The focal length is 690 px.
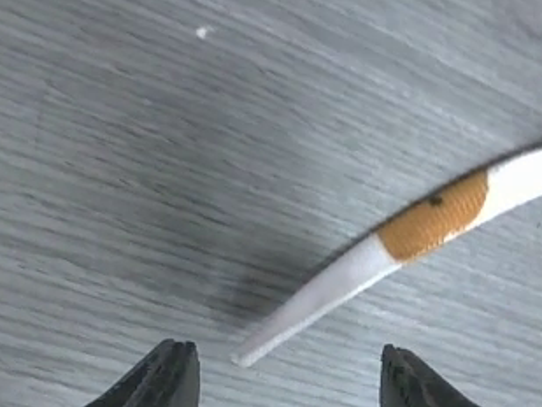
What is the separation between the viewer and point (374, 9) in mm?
153

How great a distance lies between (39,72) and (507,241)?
11.7cm

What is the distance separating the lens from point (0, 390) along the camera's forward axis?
158mm

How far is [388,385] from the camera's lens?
0.135 m

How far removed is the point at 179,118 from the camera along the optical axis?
0.150 meters

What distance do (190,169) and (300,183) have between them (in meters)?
0.025

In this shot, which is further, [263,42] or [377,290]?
[377,290]

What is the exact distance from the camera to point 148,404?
4.21 inches

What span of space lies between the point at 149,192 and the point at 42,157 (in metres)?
0.023

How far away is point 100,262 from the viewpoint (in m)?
0.155

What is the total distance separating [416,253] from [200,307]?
0.053 m

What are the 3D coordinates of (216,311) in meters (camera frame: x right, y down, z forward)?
(-0.013, 0.026, 0.164)

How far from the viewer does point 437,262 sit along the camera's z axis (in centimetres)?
17.3

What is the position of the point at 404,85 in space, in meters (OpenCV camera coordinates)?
(0.030, -0.027, 0.159)

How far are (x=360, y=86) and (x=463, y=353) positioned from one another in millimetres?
78

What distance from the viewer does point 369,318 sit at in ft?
0.567

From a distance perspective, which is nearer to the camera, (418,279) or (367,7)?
(367,7)

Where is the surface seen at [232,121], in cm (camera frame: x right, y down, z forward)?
(-0.8, -1.7, 15.3)

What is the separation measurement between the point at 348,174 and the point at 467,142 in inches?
1.20

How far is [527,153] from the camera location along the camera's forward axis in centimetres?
16.8
